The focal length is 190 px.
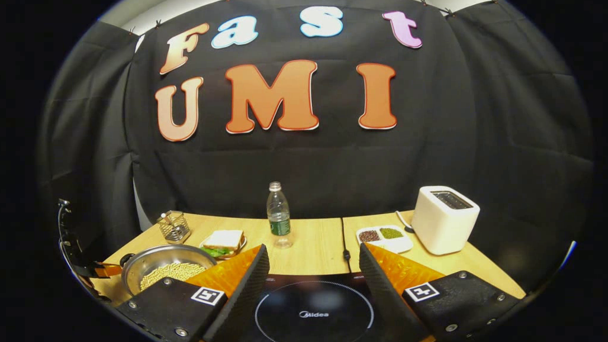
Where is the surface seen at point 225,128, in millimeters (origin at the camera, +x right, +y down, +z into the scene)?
(-313, -191, 694)

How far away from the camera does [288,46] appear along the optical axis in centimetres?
59.7

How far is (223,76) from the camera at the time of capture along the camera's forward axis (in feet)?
2.078

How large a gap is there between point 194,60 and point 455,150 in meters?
1.296

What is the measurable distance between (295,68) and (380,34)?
0.431 metres

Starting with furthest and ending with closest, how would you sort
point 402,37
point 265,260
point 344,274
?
1. point 402,37
2. point 344,274
3. point 265,260

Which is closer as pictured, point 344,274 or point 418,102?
point 344,274

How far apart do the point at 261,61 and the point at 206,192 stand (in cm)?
67.4

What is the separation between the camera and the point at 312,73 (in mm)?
629

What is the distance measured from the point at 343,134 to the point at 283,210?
1.283 ft

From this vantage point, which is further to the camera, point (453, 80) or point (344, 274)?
point (453, 80)

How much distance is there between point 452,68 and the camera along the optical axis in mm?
555

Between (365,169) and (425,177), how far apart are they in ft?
0.966

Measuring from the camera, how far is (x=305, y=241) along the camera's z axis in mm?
568

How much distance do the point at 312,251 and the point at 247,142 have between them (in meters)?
0.506

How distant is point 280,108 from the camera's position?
67.0cm

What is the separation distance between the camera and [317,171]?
738 millimetres

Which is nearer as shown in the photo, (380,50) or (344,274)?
(344,274)

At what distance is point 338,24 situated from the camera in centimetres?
55.9

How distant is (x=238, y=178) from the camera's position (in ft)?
2.473

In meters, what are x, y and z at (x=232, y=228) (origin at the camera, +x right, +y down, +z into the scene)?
(-0.269, 0.249, 0.654)

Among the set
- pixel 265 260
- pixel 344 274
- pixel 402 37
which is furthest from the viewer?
pixel 402 37

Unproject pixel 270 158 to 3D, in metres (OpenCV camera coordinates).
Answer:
(-0.131, -0.056, 0.729)
